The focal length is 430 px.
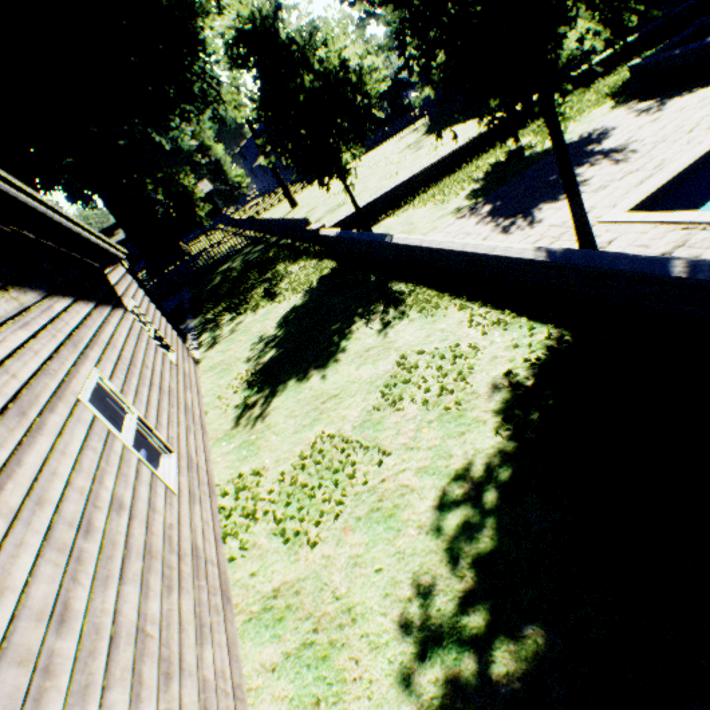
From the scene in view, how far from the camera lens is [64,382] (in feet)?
15.1

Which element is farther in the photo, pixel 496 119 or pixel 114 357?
pixel 114 357

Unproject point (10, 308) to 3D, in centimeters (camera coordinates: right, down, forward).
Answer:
(-348, -49, 451)

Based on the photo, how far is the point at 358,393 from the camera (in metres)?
7.08

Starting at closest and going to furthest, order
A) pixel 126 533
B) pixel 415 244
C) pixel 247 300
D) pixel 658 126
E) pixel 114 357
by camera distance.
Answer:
pixel 126 533
pixel 114 357
pixel 415 244
pixel 658 126
pixel 247 300

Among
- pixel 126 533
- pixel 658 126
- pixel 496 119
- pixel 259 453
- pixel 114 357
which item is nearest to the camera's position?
pixel 126 533

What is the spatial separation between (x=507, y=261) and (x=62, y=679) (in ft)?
22.2

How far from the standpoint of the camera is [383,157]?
110ft

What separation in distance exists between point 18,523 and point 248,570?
2868mm

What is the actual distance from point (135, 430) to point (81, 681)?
12.3 feet

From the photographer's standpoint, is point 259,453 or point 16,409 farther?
point 259,453

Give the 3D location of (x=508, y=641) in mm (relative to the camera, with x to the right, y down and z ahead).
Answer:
(1159, 2126, 3273)

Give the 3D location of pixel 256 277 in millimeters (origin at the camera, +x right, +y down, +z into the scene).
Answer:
(-4117, -3332, 18273)

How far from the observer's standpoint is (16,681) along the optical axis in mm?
2243

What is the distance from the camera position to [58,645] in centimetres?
258

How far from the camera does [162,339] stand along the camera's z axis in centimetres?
1043

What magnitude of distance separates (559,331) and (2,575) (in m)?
5.98

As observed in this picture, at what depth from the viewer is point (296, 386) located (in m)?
8.37

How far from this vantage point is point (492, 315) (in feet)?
22.7

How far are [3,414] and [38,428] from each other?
1.09 ft

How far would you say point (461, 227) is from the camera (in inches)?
440

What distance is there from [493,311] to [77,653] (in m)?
6.38

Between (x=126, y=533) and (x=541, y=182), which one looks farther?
(x=541, y=182)
